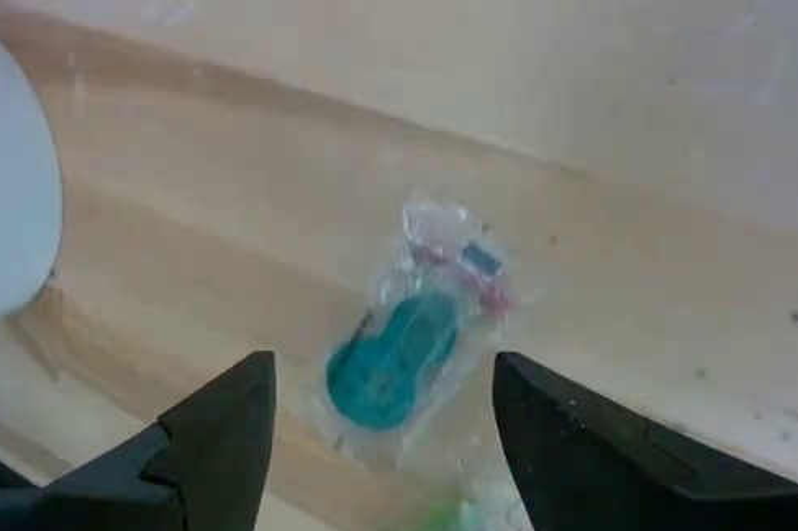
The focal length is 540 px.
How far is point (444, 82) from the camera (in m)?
0.12
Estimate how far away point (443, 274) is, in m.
0.13
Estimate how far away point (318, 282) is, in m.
0.15
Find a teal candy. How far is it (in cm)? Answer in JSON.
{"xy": [377, 366], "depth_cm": 13.9}
